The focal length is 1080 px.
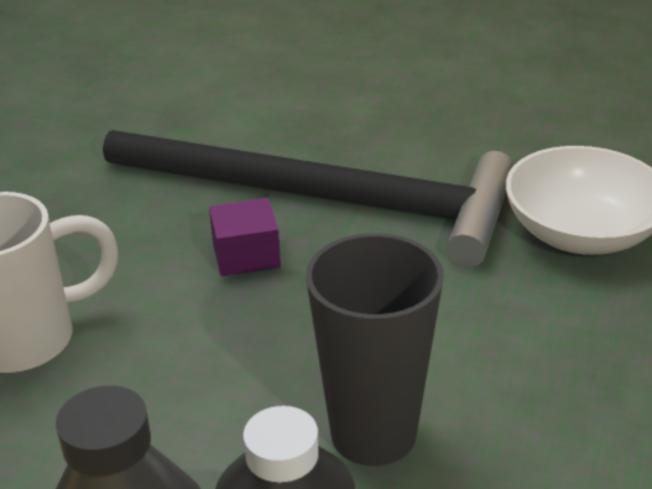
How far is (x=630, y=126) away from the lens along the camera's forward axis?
87.6 cm

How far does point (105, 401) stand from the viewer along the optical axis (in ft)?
1.233

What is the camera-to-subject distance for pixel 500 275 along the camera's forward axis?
72.2 cm

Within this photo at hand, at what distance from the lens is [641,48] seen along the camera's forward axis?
3.240ft

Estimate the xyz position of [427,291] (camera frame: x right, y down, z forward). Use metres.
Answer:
(0.053, 0.024, 0.561)

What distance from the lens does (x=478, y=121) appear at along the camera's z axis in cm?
88.6

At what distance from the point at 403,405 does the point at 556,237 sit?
0.204 metres

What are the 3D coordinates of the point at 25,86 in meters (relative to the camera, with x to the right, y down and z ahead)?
(-0.257, -0.136, 0.947)

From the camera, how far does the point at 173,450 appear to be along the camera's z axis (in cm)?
60.5

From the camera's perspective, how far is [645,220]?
0.747m

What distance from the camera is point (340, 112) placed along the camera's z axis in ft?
2.961

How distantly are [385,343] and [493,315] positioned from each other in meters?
0.182

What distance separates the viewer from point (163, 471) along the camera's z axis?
38.8 centimetres

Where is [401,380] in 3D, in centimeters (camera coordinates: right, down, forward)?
(3.8, 6.9, 54.8)
